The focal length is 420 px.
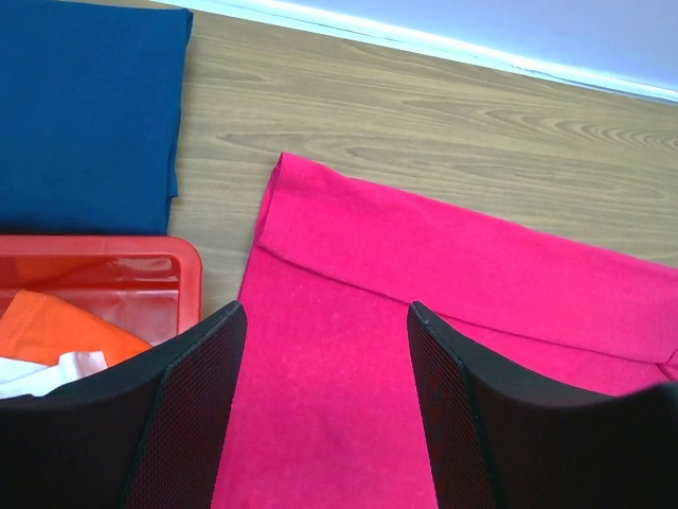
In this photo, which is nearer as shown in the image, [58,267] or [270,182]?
[58,267]

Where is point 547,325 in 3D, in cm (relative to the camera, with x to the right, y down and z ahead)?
(19.8, 6.3, 39.8)

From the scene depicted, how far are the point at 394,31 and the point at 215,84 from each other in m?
0.216

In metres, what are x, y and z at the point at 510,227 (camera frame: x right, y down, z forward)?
(0.171, -0.033, 0.420)

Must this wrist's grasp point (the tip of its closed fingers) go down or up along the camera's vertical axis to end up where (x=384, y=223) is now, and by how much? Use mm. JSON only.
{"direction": "up", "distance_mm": 53}

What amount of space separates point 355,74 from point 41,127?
0.293 metres

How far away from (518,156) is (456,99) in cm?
9.4

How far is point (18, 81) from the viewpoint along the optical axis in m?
0.330

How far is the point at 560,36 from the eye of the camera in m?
0.481

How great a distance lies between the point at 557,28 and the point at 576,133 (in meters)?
0.120

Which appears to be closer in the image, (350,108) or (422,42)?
(350,108)

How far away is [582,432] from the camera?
46mm

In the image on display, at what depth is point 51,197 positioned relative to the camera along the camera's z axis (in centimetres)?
31.1

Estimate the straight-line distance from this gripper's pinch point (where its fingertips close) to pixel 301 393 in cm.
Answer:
20.7

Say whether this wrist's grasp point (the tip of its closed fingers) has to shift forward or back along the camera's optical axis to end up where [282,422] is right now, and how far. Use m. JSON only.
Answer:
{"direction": "forward", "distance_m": 0.175}

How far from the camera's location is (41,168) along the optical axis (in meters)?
0.315

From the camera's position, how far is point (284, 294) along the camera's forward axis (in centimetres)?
35.3

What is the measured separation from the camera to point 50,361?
0.293 metres

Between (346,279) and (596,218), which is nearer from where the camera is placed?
(346,279)

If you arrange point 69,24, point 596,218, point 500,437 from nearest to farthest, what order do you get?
point 500,437 → point 69,24 → point 596,218

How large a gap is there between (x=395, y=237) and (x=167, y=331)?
0.696ft

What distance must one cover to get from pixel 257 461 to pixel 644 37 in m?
0.609

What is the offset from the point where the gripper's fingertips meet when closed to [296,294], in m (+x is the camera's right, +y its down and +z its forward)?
(-0.033, 0.011, 0.206)

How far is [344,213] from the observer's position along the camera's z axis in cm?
38.3

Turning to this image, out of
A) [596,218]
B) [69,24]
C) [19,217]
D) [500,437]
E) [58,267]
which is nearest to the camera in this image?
[500,437]

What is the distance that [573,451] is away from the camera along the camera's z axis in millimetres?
48

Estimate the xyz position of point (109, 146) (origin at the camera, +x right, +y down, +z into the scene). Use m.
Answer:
(-0.187, -0.091, 0.331)
